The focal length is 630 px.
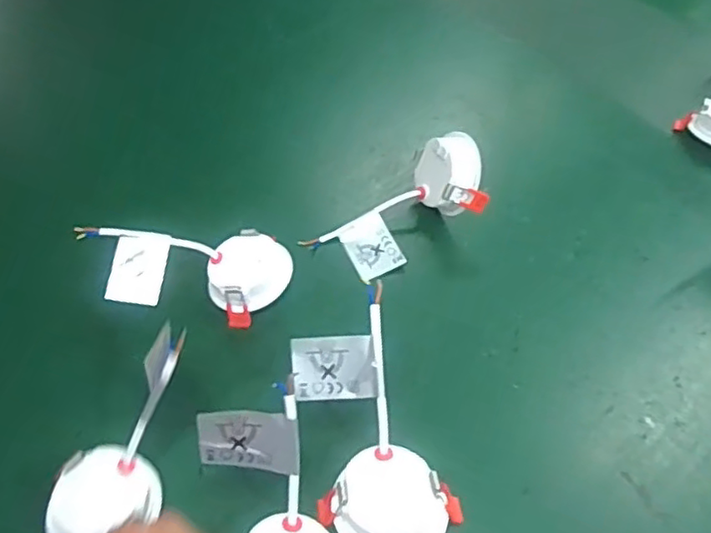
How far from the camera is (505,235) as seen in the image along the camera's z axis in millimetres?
577

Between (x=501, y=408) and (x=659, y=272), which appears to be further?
(x=659, y=272)

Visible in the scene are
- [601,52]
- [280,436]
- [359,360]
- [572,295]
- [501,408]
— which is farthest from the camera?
[601,52]

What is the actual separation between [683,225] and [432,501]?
0.344 metres

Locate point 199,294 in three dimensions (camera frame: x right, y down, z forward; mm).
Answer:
(-129, 22, 512)

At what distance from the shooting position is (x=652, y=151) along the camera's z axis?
2.160 feet

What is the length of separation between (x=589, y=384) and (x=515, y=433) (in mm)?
69

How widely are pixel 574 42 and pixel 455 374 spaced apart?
470mm

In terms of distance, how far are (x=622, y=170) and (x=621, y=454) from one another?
29.6cm

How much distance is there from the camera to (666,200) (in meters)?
0.607

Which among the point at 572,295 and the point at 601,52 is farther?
the point at 601,52

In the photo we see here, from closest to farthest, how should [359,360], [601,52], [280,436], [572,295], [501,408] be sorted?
1. [280,436]
2. [359,360]
3. [501,408]
4. [572,295]
5. [601,52]

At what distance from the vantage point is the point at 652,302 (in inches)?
21.21

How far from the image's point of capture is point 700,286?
0.546 metres

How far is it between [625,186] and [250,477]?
0.434 metres

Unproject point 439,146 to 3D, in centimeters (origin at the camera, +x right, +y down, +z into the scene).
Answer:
(7.0, -10.4, 54.9)

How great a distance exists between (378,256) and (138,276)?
203 millimetres

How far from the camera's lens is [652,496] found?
451 millimetres

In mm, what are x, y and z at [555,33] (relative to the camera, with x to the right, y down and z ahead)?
(237, -280, 767)

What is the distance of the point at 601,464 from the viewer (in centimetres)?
46.5

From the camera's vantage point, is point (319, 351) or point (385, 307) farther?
point (385, 307)

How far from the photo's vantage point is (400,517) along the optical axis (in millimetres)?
409

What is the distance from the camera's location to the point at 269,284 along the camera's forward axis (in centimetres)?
51.8
